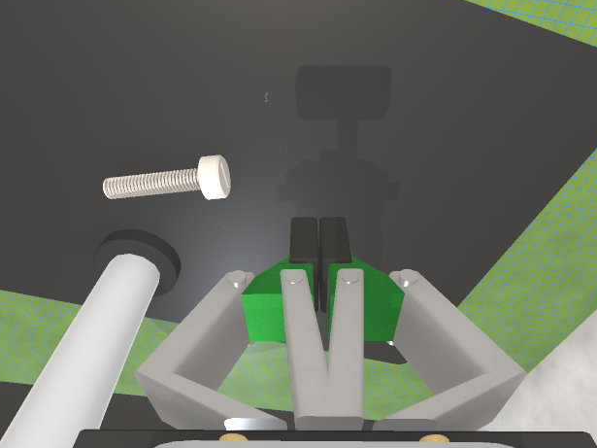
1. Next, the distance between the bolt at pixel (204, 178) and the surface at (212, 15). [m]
0.120
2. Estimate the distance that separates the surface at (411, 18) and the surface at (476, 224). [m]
0.210
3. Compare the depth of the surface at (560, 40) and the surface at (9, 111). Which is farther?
surface at (9, 111)
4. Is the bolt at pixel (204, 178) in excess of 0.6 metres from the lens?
no
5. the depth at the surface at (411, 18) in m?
0.251
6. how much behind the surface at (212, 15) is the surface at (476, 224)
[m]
0.110
